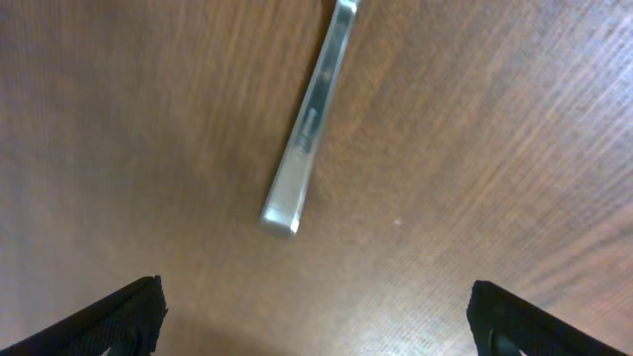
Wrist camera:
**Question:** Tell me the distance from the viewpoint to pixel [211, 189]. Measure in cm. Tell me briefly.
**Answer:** Roughly 17.9 cm from the viewpoint.

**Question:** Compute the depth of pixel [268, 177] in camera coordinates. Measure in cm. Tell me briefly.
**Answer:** Roughly 16.9 cm.

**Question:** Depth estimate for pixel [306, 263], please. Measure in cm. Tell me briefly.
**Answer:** 18.8 cm.

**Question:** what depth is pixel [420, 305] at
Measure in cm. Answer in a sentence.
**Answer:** It's 18.6 cm away.

